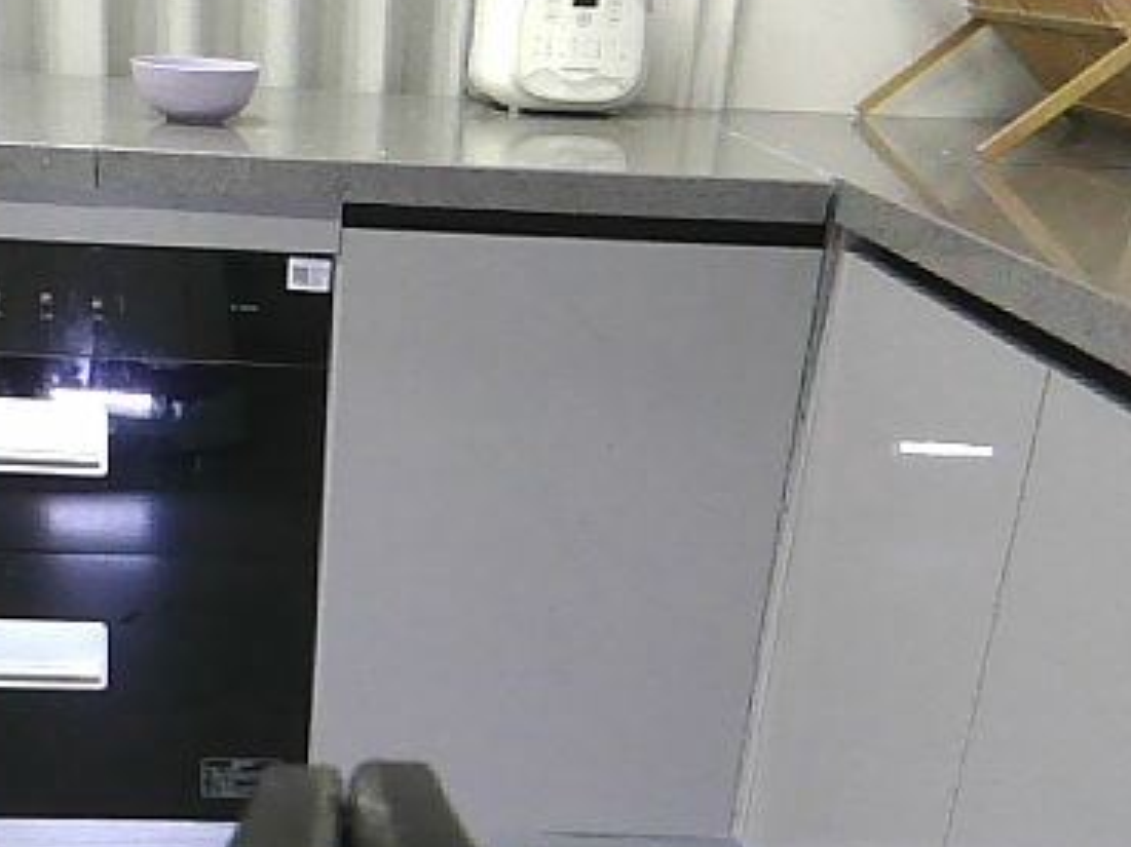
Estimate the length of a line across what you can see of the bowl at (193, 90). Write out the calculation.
True size ≈ 11.2 cm
Edges: (140, 90), (251, 90)
Size in the image = 251 - 140 = 111 px
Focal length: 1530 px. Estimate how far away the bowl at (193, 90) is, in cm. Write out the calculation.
Distance = focal length × true size / size in the image = 1530 × 11.2 / 111 = 154.4 cm
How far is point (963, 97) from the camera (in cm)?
204.7
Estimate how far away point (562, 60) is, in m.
1.800
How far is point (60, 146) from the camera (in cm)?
140.2
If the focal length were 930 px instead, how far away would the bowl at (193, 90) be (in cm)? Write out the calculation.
Distance = focal length × true size / size in the image = 930 × 11.2 / 111 = 93.8 cm
